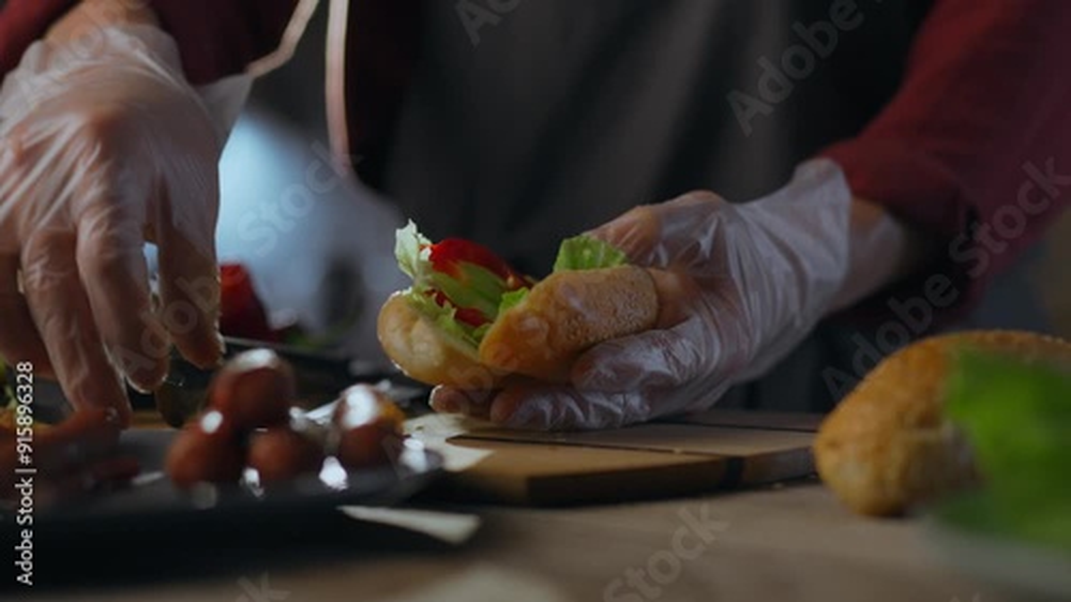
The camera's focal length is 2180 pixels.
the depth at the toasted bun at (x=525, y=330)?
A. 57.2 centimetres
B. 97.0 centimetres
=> B
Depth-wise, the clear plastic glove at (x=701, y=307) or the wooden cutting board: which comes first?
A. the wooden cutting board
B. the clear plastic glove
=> A
